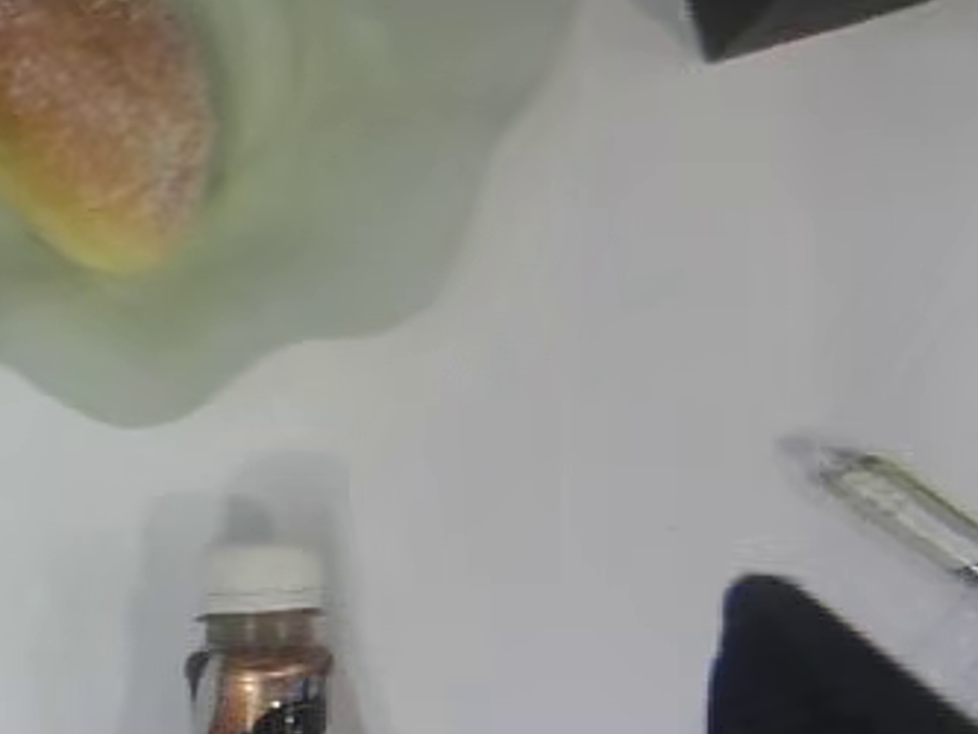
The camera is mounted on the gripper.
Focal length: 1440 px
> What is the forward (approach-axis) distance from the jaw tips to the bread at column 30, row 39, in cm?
24.7
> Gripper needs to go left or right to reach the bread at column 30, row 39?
left
